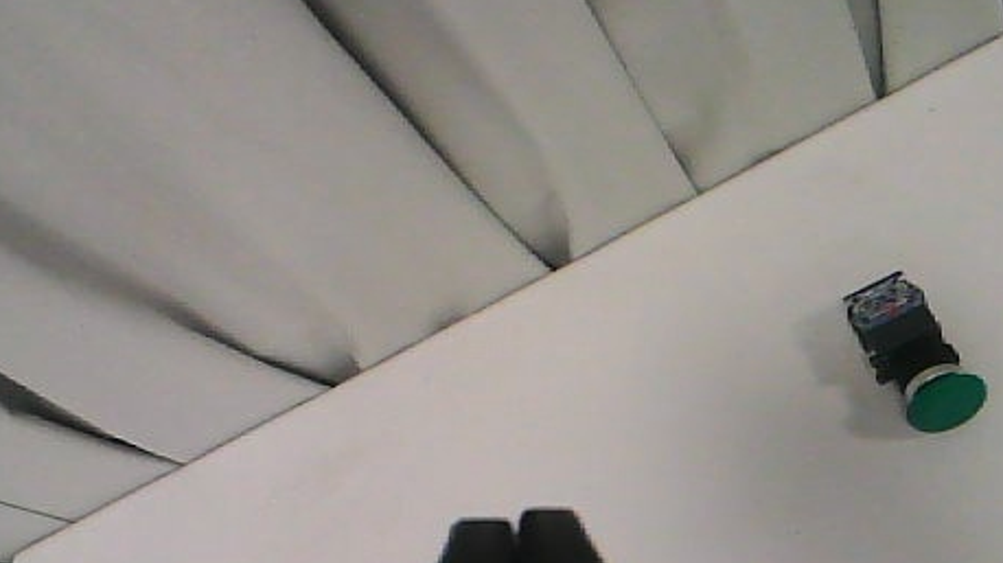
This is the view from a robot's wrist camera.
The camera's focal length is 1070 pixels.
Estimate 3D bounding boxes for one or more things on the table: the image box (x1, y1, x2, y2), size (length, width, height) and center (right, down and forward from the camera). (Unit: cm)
1. green push button switch: [907, 370, 988, 432], [3.6, 1.2, 3.2], [21.0, 5.8, 49.8] cm

